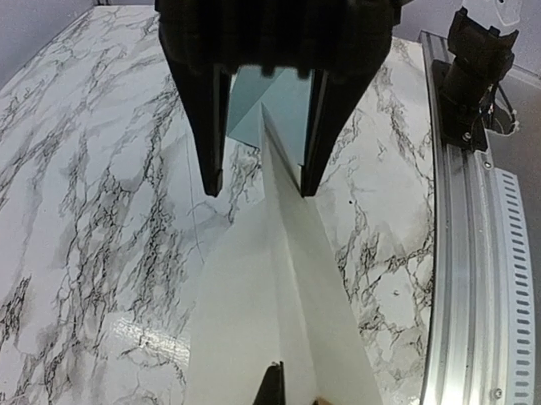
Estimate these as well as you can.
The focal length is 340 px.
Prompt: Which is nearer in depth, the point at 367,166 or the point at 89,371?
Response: The point at 89,371.

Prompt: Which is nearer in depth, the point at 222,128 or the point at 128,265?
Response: The point at 222,128.

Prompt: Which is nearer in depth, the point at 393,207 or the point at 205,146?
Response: The point at 205,146.

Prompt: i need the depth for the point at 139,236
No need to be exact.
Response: 31 centimetres.

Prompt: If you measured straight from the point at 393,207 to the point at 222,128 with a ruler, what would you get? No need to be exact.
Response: 24 centimetres.

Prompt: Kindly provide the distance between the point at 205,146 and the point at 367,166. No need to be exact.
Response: 26 centimetres.

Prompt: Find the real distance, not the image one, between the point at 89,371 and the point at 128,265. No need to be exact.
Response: 10 centimetres.

